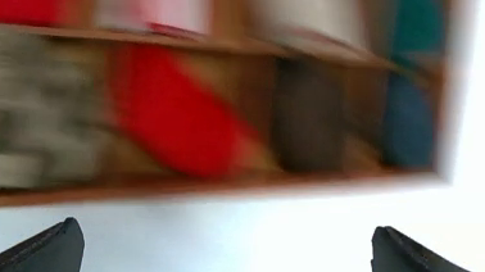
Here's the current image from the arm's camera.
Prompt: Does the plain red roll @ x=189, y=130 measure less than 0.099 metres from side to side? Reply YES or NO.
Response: YES

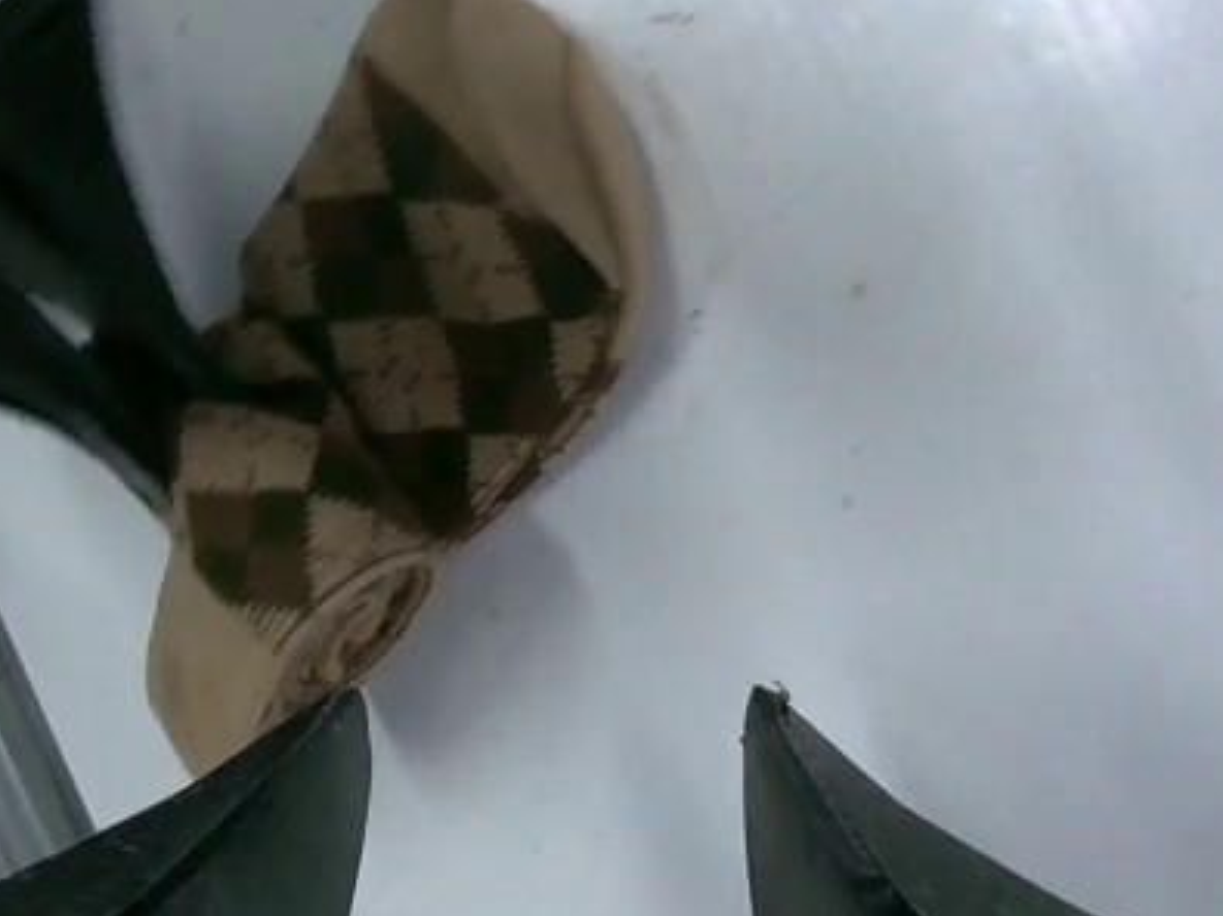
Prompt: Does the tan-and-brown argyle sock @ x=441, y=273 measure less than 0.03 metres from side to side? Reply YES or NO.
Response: NO

